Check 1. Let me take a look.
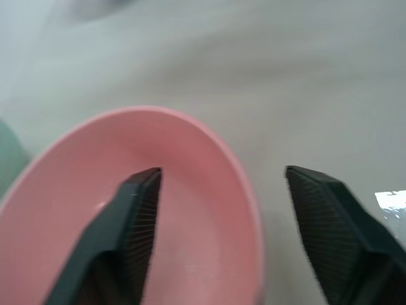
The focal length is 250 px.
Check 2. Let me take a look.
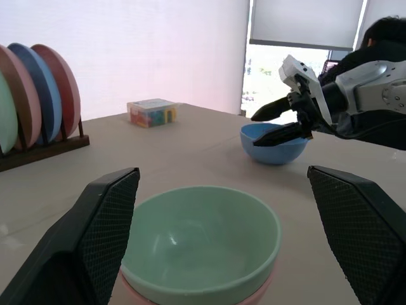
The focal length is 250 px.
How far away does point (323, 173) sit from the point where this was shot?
91 millimetres
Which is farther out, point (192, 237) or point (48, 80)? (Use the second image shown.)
point (48, 80)
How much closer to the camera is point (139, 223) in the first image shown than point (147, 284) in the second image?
97 millimetres
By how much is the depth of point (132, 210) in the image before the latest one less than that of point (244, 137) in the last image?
412 millimetres
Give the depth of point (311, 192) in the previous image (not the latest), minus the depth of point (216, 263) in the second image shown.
-169 millimetres
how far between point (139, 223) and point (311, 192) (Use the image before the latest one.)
54 millimetres
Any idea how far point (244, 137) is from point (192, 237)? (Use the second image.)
257 millimetres
